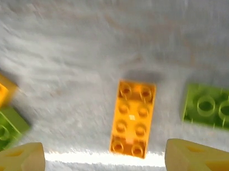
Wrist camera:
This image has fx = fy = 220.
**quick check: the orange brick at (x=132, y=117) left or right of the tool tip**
Right.

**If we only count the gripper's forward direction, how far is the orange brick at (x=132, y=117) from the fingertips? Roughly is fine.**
0.08 m.

